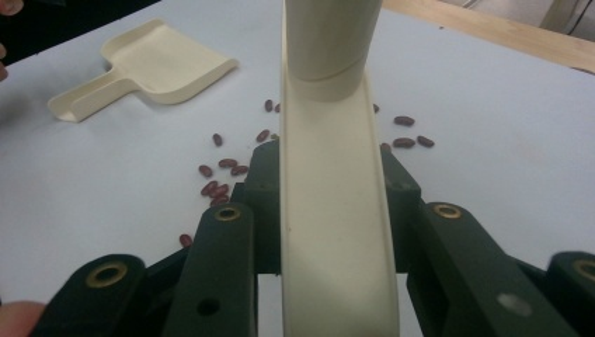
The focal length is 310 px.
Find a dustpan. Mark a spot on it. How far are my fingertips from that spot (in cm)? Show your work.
Where the fingertips would meet: at (321, 186), depth ≈ 11.2 cm
Dustpan: at (164, 66), depth ≈ 37.8 cm
Forward = object depth - fingertip depth = 37.8 - 11.2 = 26.6 cm
Right of the fingertips ≈ -17.3 cm
Down from the fingertips ≈ -13.3 cm
Total distance = √(forward² + right² + down²) = √(26.6² + (-17.3)² + (-13.3)²) = 34.4 cm
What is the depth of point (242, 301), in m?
0.050
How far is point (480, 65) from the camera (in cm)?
32.5
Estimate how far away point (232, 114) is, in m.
0.313
